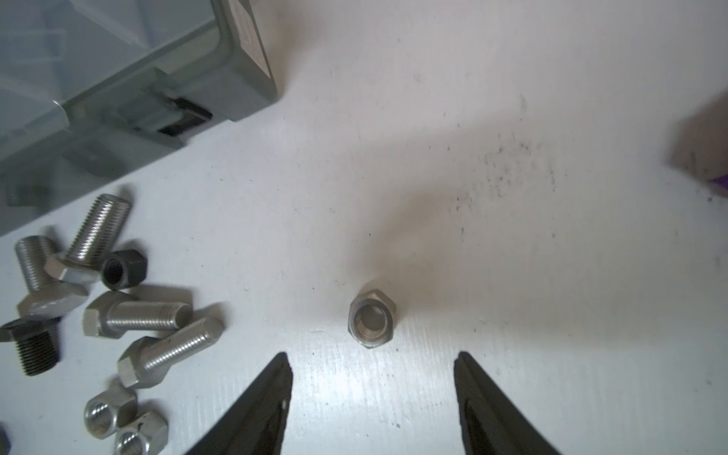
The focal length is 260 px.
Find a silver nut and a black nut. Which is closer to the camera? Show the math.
Silver nut: at (372, 308), depth: about 13.1 cm
Black nut: at (125, 266), depth: about 15.4 cm
Depths: 13.1 < 15.4
Closer: silver nut
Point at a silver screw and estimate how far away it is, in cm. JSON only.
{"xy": [148, 359], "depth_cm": 14.1}
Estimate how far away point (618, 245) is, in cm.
12.4
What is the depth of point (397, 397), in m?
0.138
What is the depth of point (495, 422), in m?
0.066
